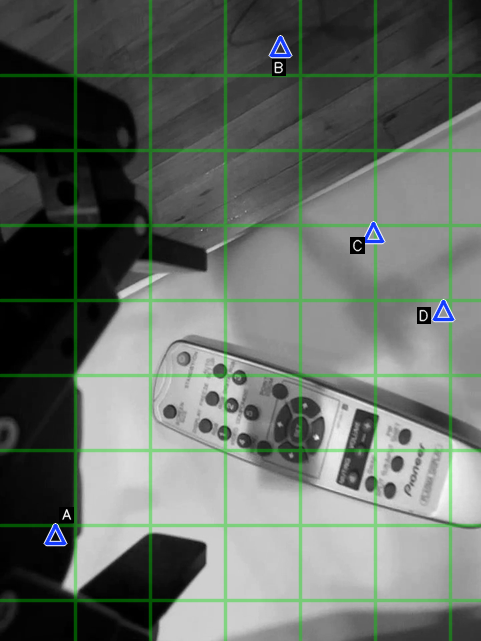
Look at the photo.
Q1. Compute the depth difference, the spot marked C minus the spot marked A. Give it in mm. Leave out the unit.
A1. 163

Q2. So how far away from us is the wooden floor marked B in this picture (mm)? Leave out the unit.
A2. 826

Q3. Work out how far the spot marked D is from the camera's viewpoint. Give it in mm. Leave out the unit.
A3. 238

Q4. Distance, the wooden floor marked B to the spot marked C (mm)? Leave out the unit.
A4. 710

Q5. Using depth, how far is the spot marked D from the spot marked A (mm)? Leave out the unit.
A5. 203

